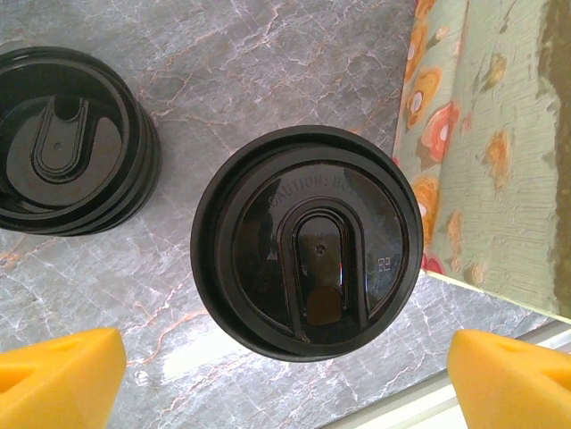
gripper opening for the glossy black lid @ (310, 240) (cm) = 8.1
